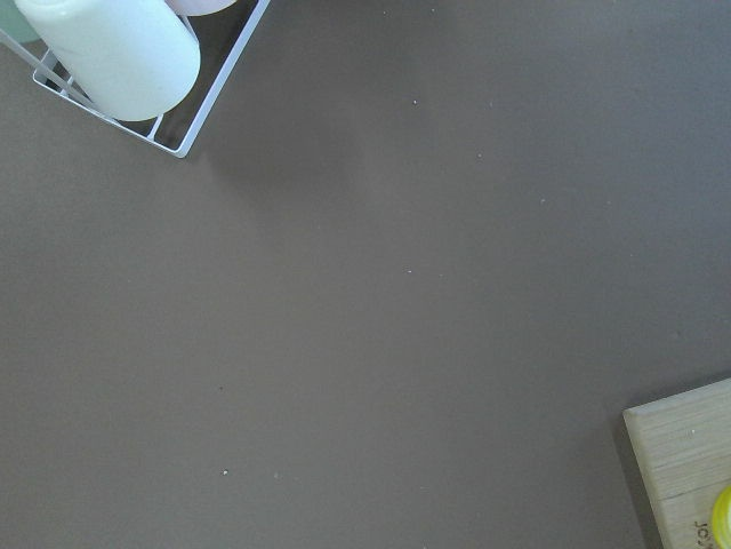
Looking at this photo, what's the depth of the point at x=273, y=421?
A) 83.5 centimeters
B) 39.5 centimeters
B
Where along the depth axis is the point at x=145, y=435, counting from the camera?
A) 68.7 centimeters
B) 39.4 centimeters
B
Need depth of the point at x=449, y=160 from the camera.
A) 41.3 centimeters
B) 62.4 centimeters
A
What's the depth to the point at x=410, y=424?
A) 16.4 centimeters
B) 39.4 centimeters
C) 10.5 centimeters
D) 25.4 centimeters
B
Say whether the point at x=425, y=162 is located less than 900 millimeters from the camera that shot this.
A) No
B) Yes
B
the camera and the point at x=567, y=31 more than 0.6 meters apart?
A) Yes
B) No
B
